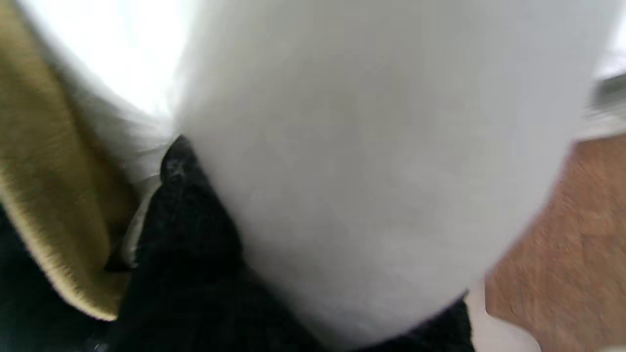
From where this photo was taken, how far away is the spot at (510, 313)? In mm, please. Roughly is fine. Digits only.
337

Tell me if the spot at (567, 213) is nearer to the camera than 100 millimeters.
No.

Along the viewing direction, how far away is the spot at (565, 289)? In mm, please. Roughly is fine. Digits only.
304

How far is the spot at (499, 329) from me, looking through this camera? In mm, please. Roughly is fine. Digits only.
341

Tell me the distance from the viewpoint to the spot at (581, 140). In mm, please. Roughly is fine. Digits only.
335

How far does the spot at (524, 331) lie from the point of view of this shot? In mm, please. Roughly is fine. Digits only.
322

What is the distance between the camera and the spot at (534, 282)? In mm, please. Roughly is fine. Digits only.
326

